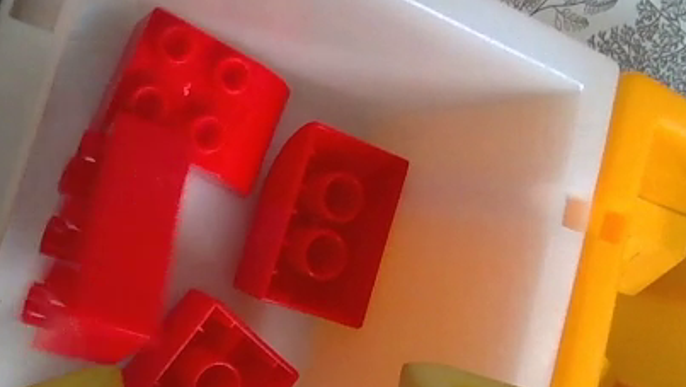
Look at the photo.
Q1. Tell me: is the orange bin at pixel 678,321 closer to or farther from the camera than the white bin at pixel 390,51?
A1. farther

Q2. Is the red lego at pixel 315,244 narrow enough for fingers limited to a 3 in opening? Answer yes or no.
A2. yes

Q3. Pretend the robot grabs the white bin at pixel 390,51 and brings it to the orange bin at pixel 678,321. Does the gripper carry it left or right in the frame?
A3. right

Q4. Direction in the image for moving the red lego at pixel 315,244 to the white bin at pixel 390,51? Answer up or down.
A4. up

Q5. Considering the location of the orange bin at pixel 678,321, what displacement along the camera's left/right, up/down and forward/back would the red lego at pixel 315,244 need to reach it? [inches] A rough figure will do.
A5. 5 in to the right / 1 in down / 2 in forward

